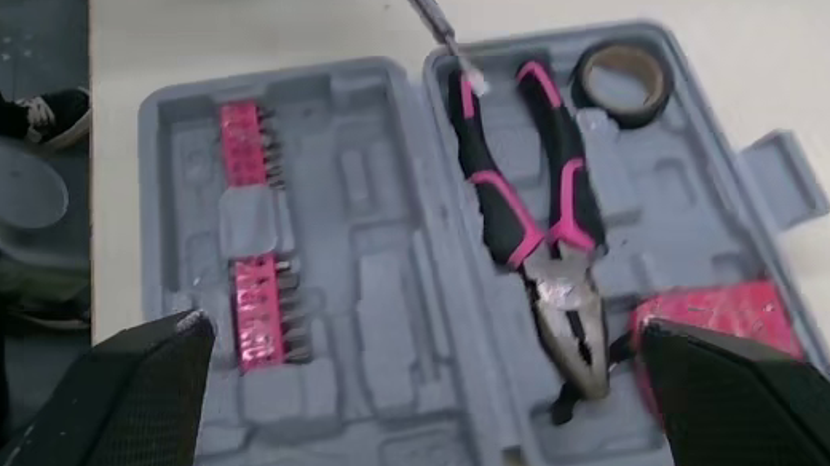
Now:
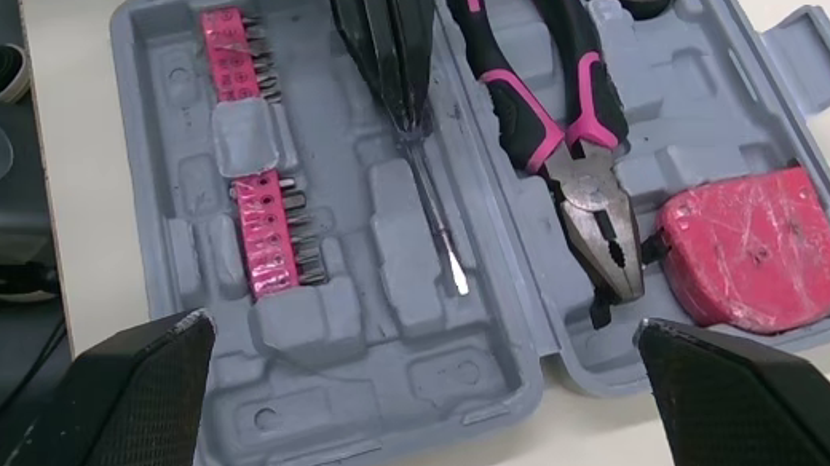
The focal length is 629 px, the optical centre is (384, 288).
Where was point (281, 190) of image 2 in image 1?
[276, 272]
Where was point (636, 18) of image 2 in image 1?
[622, 128]
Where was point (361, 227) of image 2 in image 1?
[347, 311]
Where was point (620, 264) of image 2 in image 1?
[587, 362]
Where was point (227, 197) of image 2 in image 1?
[227, 274]
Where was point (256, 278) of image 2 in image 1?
[245, 353]
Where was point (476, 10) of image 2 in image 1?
[471, 115]
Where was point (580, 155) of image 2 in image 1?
[557, 256]
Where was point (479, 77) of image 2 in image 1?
[468, 177]
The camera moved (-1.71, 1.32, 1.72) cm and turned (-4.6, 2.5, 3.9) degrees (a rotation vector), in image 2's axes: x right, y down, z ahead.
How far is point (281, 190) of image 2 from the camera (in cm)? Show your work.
Same point in image 1: (276, 272)
Lens distortion: small
With the camera's turn undone = (276, 272) rotated by (4.6, -2.5, -3.9) degrees = (244, 229)
Shift in y = 229 - 190 = 39 px
Pixels from centre = 229 - 288 = -59 px
Depth = (focal length * move down - pixels from centre * move ahead) / shift = (629 * 1.32 - (-59) * 1.72) / 39 = (830.28 - (-101.48)) / 39 = 931.76 / 39 = 23.9 cm
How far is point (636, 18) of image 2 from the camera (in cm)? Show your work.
Same point in image 1: (622, 128)
Lens distortion: small
With the camera's turn undone = (622, 128) rotated by (4.6, -2.5, -3.9) degrees = (583, 61)
Shift in x = 583 - 636 = -53 px
Pixels from centre = 583 - 384 = 199 px
Depth = (focal length * move right - pixels from centre * move ahead) / shift = (629 * (-1.71) - 199 * 1.72) / (-53) = (-1075.59 - 342.28) / (-53) = -1417.87 / (-53) = 26.8 cm
